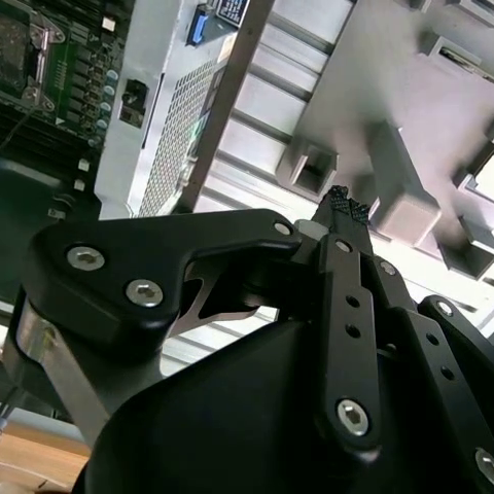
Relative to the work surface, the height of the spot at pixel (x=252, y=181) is 0.000 m.
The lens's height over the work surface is 0.338 m.
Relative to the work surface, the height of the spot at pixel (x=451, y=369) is 0.281 m.
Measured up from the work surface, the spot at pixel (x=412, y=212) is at 0.142 m.
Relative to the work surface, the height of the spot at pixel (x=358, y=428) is 0.302 m.
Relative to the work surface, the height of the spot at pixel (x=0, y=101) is 0.018 m.
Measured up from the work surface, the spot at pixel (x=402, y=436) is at 0.297 m.
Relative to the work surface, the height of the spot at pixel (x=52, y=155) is 0.021 m.
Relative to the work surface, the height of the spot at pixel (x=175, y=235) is 0.263 m.
